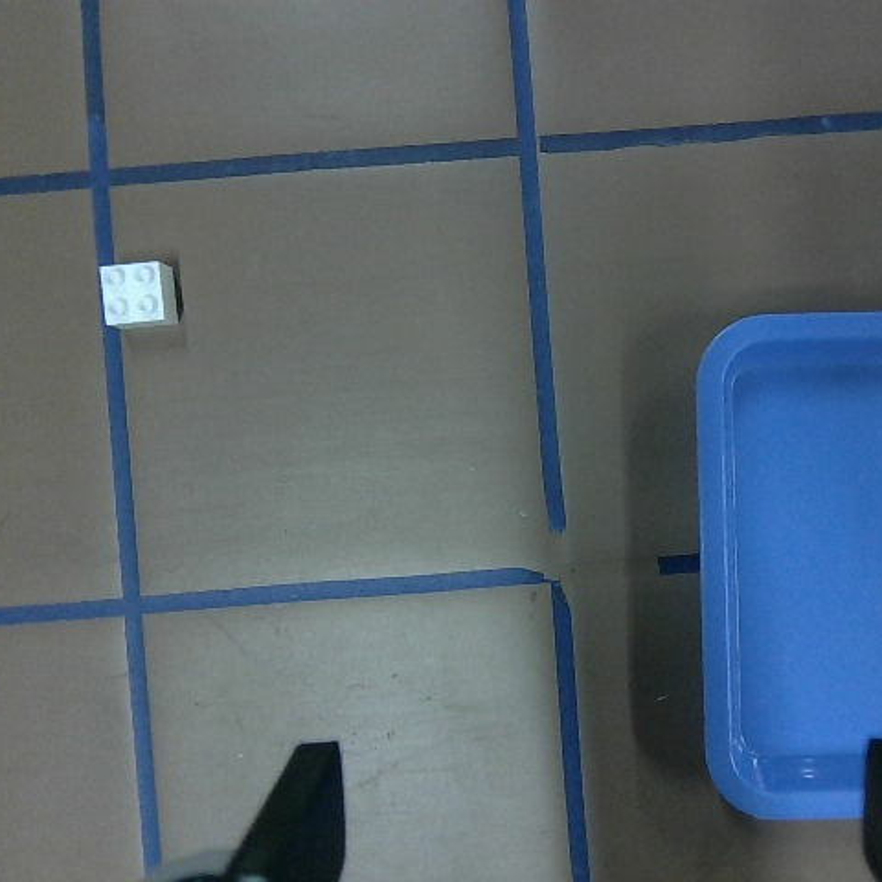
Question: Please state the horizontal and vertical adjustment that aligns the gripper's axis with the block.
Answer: 23.3 cm left and 10.9 cm up.

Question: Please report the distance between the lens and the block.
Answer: 46.5 cm.

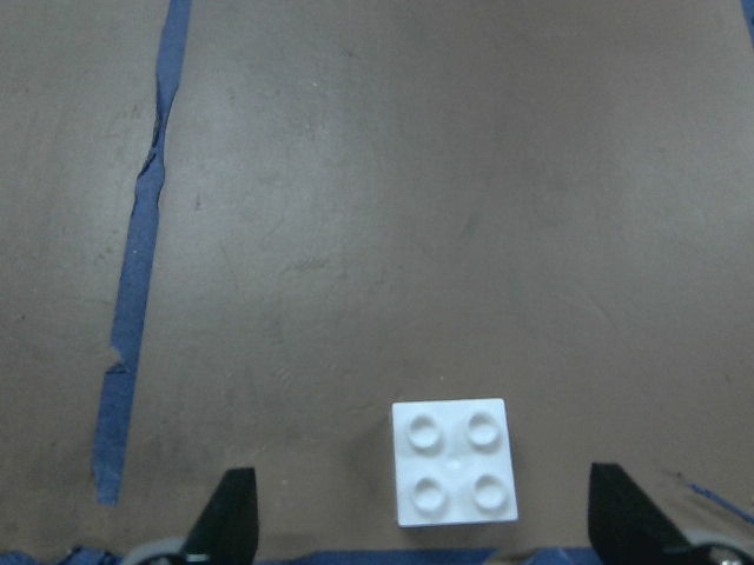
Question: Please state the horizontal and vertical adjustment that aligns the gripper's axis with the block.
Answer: 0.8 cm right and 1.0 cm up.

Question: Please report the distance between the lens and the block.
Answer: 14.7 cm.

